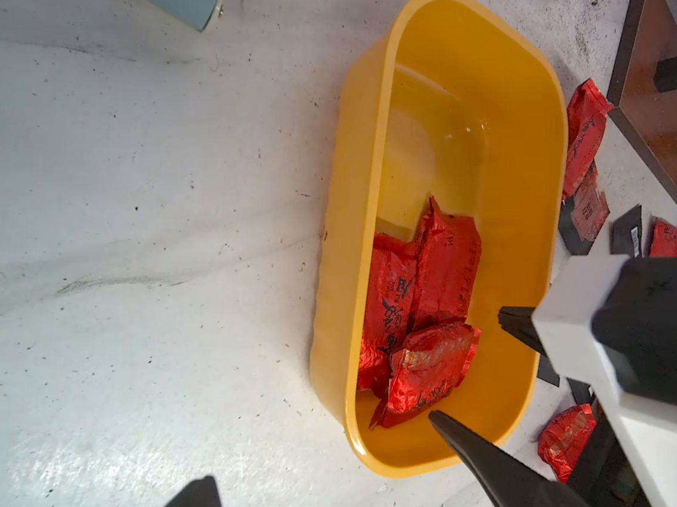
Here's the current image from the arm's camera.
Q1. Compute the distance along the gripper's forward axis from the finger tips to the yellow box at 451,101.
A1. 254 mm

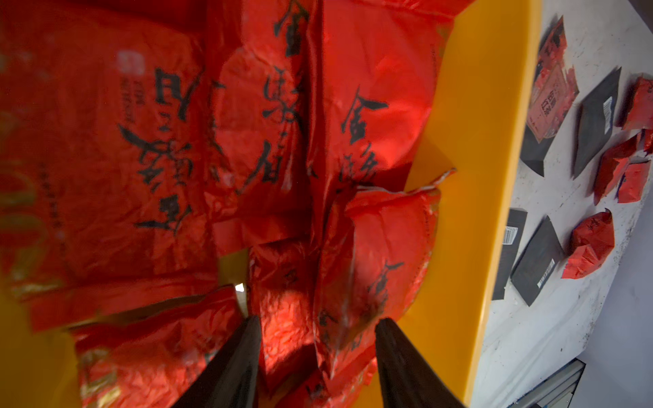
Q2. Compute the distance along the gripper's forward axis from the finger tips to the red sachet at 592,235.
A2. 177 mm

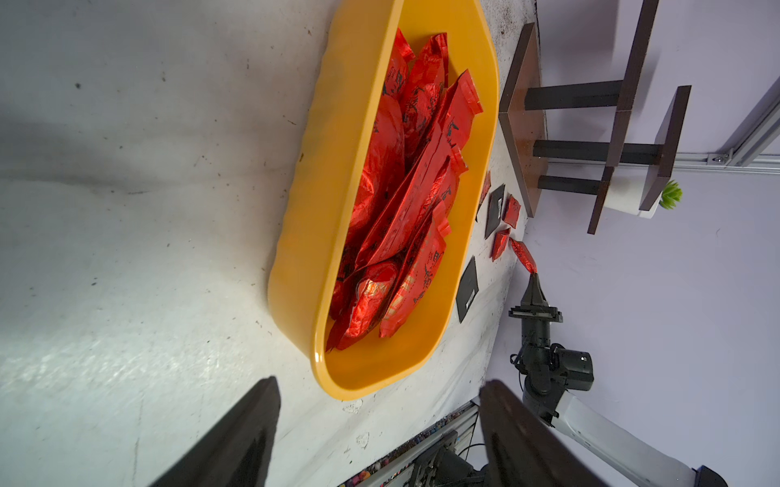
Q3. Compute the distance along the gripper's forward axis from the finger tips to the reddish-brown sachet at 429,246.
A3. 137 mm

